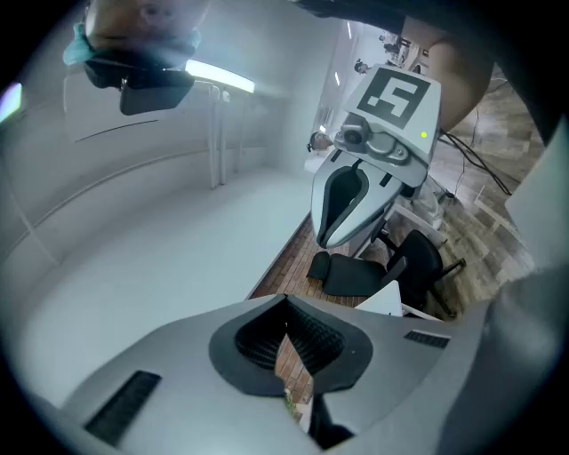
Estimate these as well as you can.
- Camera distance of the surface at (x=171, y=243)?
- 34.0 in
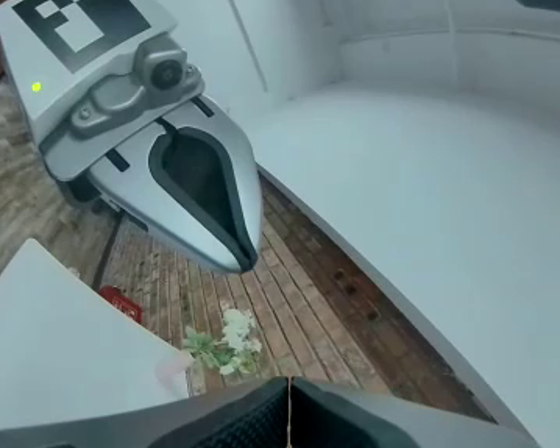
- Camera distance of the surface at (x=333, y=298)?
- 26.3 in
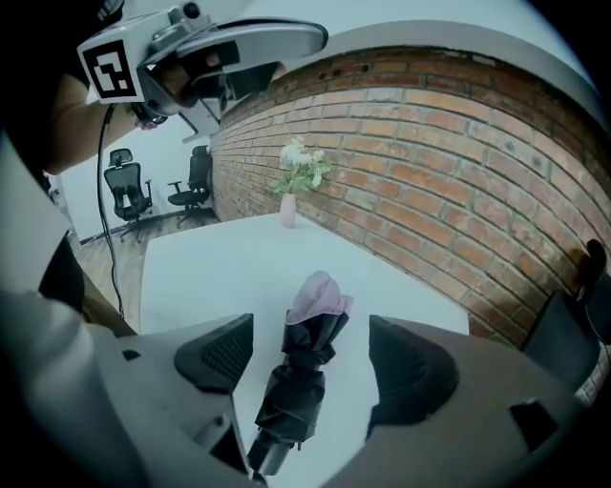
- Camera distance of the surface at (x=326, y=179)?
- 19.7 in
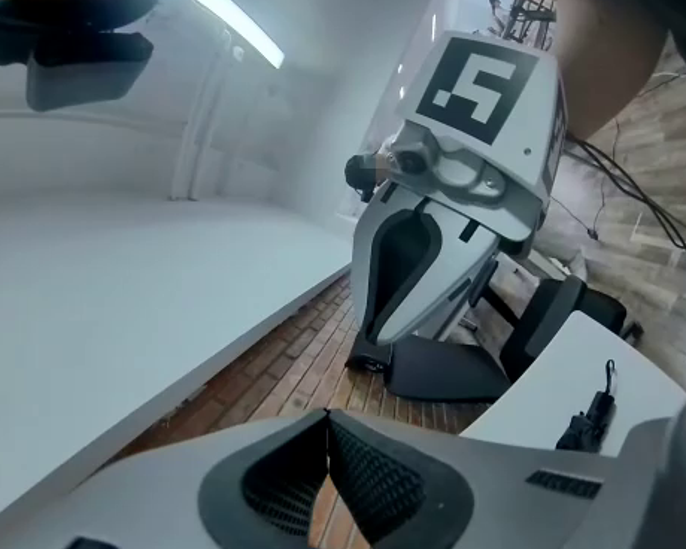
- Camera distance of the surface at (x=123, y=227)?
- 28.1 in
